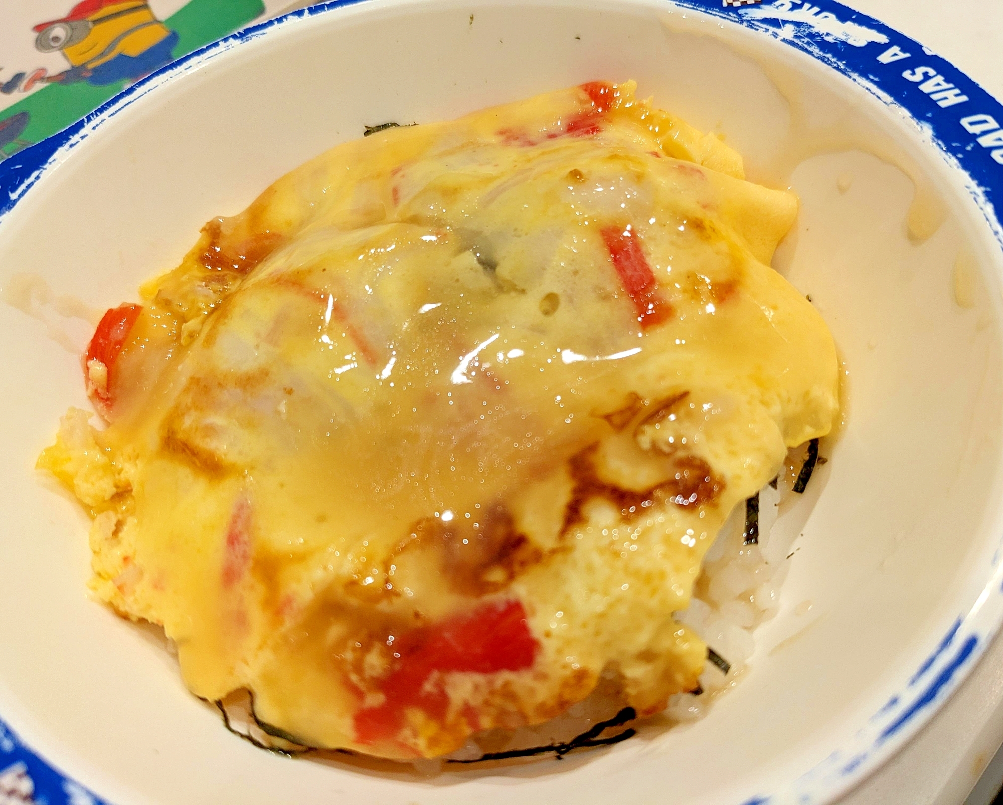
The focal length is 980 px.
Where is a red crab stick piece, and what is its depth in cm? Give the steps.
Location: (445, 654)
Endpoints: (355, 725), (523, 612)
Apparent span = sqrt((523 - 355)^2 + (725 - 612)^2) = 202 px
True span ≈ 2.8 cm
Distance from the camera = focal length * true span / apparent span = 980 * 2.8 / 202 = 13.6 cm
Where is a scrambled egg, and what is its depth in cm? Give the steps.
Location: (448, 419)
Endpoints: (105, 599), (791, 220)
Apparent span = sqrt((791 - 105)^2 + (599 - 220)^2) = 784 px
True span ≈ 11.8 cm
Distance from the camera = focal length * true span / apparent span = 980 * 11.8 / 784 = 14.8 cm
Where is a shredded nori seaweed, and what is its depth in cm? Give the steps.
Location: (571, 743)
Endpoints: (447, 761), (636, 717)
Apparent span = sqrt((636 - 447)^2 + (761 - 717)^2) = 194 px
True span ≈ 2.8 cm
Distance from the camera = focal length * true span / apparent span = 980 * 2.8 / 194 = 14.1 cm
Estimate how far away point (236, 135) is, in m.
0.198
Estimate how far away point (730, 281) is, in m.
0.151
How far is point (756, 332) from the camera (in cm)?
14.8
